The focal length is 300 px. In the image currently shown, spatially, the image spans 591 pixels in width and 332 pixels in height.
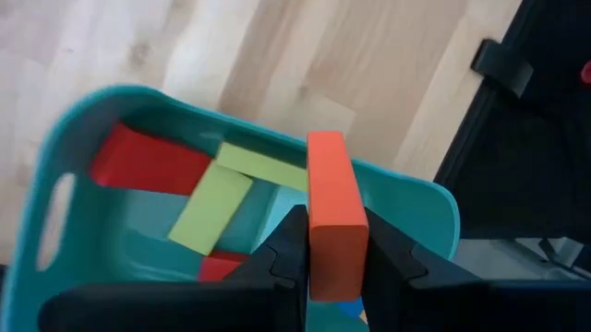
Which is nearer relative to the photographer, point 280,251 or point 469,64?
point 280,251

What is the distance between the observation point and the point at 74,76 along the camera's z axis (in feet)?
0.578

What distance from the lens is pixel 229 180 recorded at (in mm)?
198

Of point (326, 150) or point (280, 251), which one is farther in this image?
point (326, 150)

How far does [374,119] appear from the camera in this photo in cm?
23.1

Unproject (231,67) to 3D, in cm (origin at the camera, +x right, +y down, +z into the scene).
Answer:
(-4.4, -6.7, 19.7)

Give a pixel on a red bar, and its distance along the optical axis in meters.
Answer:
(147, 161), 0.159 meters

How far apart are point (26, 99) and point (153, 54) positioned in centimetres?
7.6

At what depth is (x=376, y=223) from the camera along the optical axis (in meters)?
0.087

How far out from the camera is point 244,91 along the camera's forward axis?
20.3 cm

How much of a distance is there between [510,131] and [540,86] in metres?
0.047

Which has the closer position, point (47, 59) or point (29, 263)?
point (29, 263)

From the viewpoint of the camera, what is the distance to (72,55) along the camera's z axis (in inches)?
6.84

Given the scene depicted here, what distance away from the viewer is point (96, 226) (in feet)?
0.579

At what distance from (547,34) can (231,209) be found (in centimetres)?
29.7

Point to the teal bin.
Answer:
(55,212)

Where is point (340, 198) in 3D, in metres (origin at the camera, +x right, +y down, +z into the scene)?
(0.012, 0.008, 0.082)

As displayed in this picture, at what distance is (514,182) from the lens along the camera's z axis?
0.286 metres

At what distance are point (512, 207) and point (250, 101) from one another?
27.9 cm

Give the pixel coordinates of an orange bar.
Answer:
[332, 217]
